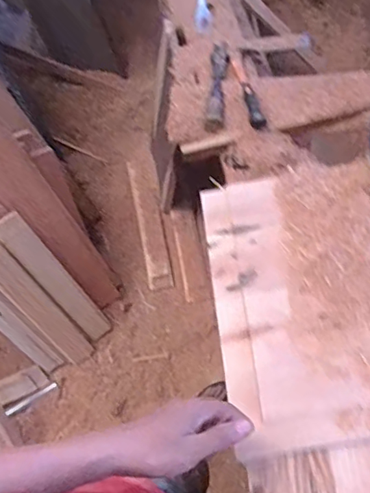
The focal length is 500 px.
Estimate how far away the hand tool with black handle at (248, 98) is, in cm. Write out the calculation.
Edges: (236, 58), (261, 130)
True size ≈ 15.4 cm
Apparent size = √((261 − 236)² + (130 − 58)²) = 76 px
Depth = focal length × true size / apparent size = 500 × 15.4 / 76 = 101.3 cm
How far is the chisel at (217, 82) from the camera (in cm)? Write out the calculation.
Edges: (221, 44), (213, 131)
True size ≈ 18.4 cm
Apparent size = √((221 − 213)² + (131 − 44)²) = 87 px
Depth = focal length × true size / apparent size = 500 × 18.4 / 87 = 105.7 cm
